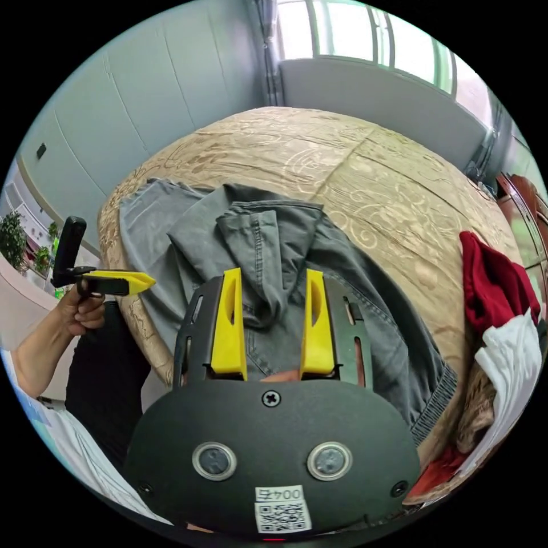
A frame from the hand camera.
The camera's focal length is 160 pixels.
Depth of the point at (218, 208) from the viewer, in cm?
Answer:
32.8
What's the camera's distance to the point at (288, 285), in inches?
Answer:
9.5
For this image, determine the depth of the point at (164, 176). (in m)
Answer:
0.511
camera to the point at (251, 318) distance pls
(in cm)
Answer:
22.7
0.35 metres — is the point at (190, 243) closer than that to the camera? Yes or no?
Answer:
yes
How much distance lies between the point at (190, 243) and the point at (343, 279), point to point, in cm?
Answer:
28.3
